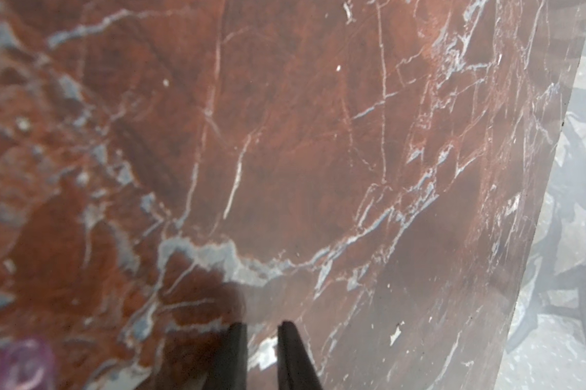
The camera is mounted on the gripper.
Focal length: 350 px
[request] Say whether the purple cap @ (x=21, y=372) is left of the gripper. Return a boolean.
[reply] true
